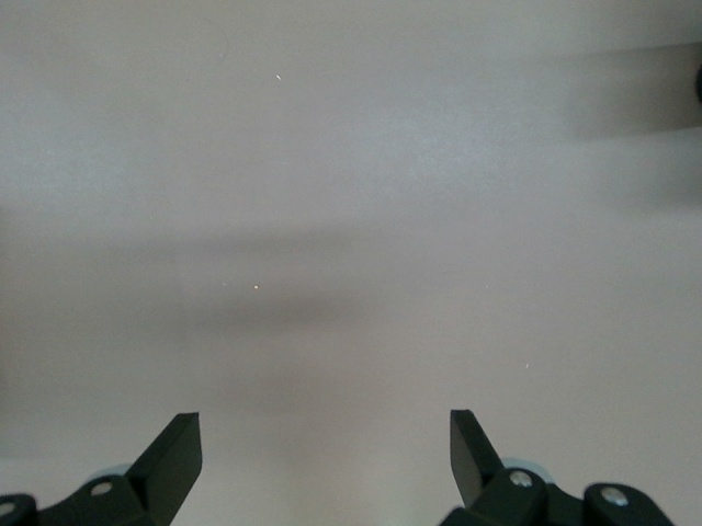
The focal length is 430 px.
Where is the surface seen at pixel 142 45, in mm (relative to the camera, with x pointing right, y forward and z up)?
(-266, 528, 276)

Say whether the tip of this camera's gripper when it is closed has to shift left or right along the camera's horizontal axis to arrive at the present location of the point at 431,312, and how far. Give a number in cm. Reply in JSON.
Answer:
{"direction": "right", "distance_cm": 11.7}

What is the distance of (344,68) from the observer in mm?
522

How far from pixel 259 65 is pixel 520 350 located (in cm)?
50.8

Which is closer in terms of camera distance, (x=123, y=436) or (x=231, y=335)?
(x=231, y=335)

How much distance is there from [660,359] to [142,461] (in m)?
0.670

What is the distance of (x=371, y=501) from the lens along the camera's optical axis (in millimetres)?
641

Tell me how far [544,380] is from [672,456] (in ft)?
0.731

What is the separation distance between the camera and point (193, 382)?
61.6cm

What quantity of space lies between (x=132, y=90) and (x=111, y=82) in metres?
0.028

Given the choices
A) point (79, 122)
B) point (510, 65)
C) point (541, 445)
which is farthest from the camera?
point (541, 445)

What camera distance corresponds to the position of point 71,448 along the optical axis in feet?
2.124

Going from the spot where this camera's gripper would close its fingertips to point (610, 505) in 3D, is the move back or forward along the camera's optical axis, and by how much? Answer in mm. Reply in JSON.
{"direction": "back", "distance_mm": 72}

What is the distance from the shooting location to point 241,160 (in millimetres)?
550

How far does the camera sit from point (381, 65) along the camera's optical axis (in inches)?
20.46

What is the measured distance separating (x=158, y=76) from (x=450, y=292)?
0.469 meters

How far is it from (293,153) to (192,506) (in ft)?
1.841

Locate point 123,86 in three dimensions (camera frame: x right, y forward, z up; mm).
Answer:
(-295, 538, 229)

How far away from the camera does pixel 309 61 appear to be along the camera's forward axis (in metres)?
0.523

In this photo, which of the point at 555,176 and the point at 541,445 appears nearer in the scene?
the point at 555,176

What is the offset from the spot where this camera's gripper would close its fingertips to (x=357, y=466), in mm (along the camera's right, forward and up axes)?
(16, 467, -241)

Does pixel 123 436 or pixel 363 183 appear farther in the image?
pixel 123 436

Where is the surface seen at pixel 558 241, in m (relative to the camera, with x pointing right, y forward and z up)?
(0.268, 0.552, 0.030)

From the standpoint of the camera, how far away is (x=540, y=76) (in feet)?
1.686

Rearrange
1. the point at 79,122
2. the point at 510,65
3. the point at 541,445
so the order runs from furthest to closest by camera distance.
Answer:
the point at 541,445 → the point at 79,122 → the point at 510,65

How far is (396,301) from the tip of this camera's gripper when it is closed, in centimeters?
42.0

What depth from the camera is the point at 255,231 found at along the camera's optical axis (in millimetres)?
568
